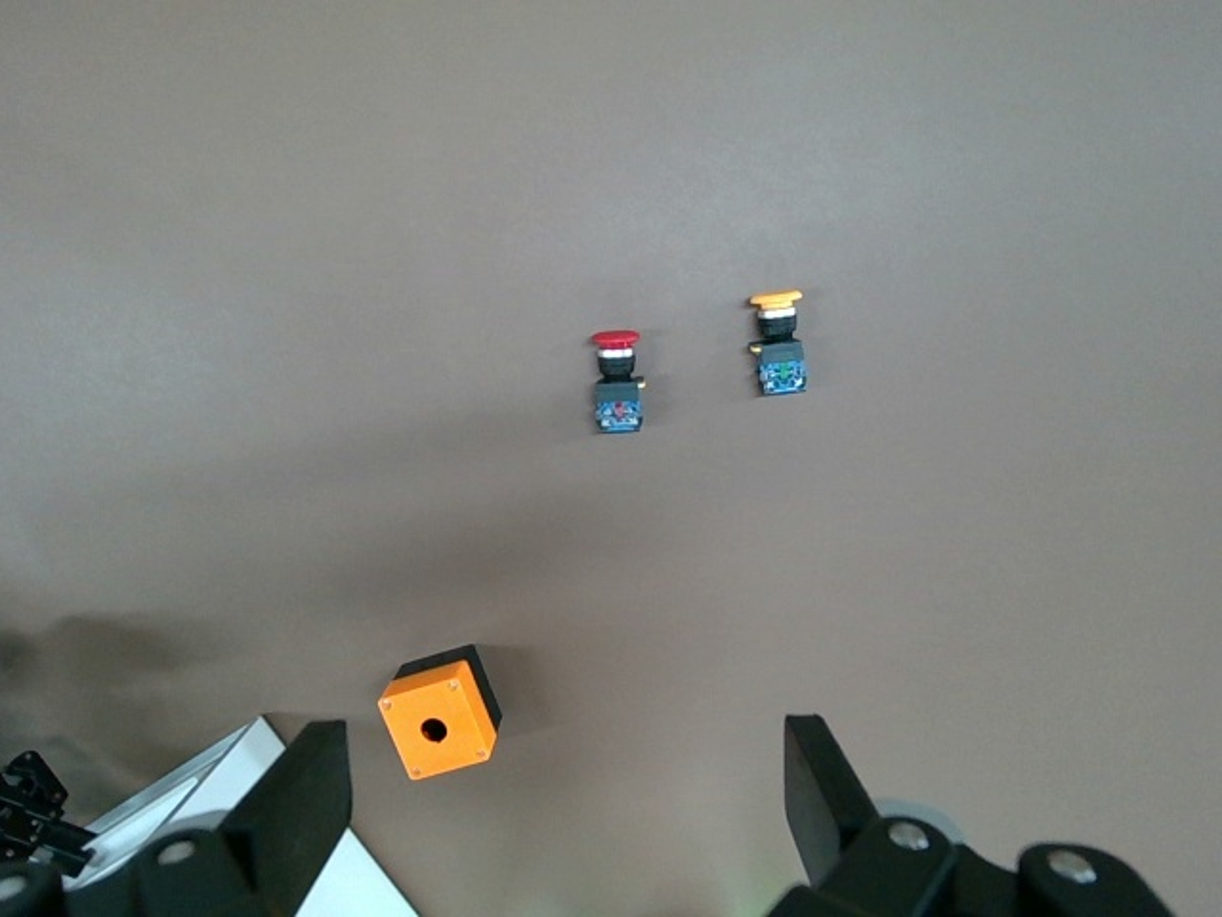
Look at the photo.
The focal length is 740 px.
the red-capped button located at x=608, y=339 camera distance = 0.571 meters.
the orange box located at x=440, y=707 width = 0.086 meters.
